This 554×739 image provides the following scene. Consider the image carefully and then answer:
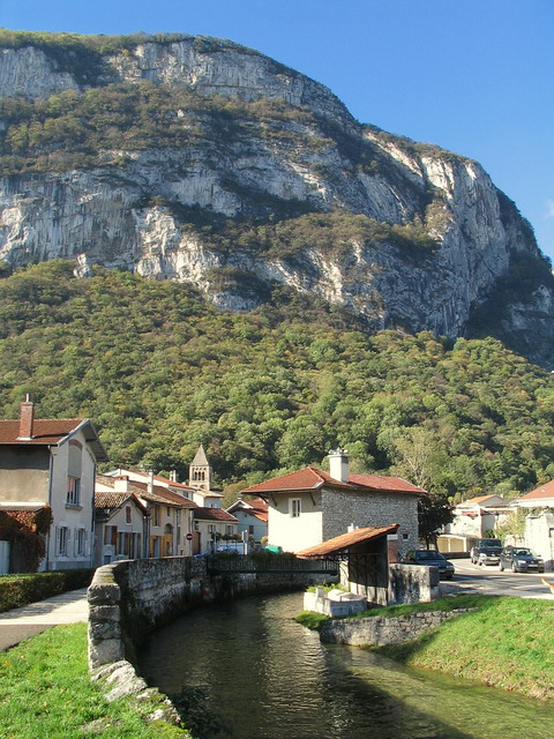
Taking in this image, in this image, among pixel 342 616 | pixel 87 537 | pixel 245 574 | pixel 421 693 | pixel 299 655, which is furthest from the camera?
pixel 245 574

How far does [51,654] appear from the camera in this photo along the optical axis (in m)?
13.1

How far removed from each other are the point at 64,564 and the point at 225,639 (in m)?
10.7

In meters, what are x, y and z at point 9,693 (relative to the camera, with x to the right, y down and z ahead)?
(-3.81, 4.61, 10.37)

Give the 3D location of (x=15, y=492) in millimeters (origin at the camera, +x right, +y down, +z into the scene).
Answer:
(-10931, 5140, 30422)

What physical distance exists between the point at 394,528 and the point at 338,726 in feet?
43.5

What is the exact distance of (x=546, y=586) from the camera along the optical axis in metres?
27.6

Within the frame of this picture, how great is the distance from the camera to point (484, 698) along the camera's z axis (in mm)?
15836

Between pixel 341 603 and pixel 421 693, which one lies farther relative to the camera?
pixel 341 603

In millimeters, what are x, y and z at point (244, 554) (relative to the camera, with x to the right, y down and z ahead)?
(-1859, 10471, 41125)

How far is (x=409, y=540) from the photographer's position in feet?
165

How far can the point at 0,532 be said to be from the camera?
1110 inches

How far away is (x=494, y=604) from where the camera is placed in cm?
2039

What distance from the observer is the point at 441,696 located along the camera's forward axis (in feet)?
52.7

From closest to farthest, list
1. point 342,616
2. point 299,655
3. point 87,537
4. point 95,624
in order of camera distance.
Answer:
point 95,624, point 299,655, point 342,616, point 87,537

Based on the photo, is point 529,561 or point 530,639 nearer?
point 530,639

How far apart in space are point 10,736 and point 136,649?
12.1 metres

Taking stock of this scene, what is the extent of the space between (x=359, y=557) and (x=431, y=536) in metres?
32.6

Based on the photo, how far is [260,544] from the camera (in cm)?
5634

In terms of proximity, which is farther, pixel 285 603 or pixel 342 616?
pixel 285 603

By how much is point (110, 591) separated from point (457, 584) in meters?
18.3

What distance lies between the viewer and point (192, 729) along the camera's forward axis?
10.6 m

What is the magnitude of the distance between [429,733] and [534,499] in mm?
44278
